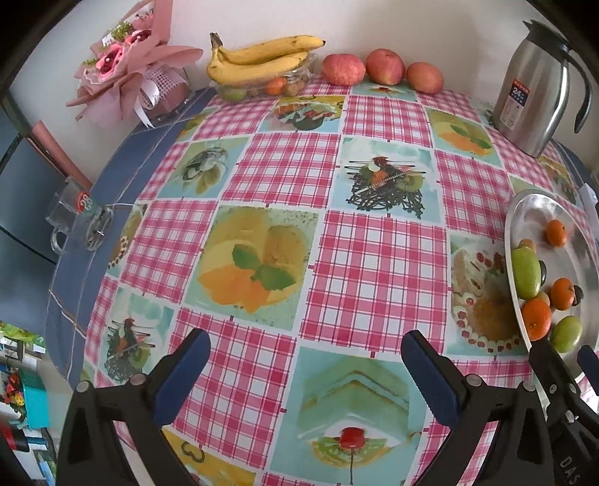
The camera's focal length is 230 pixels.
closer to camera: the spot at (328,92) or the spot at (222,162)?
The spot at (222,162)
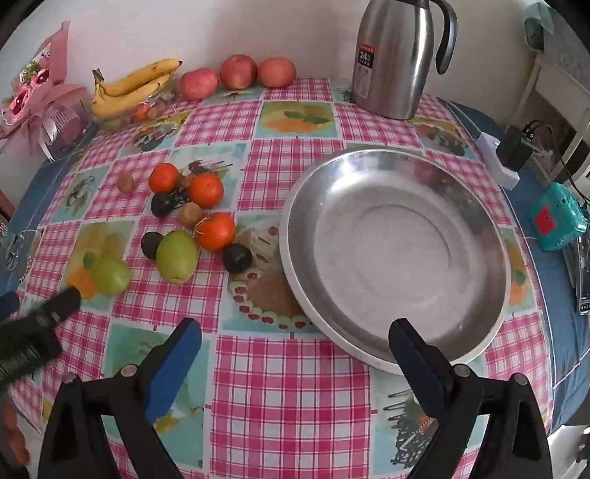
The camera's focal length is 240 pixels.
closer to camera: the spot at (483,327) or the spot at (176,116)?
The spot at (483,327)
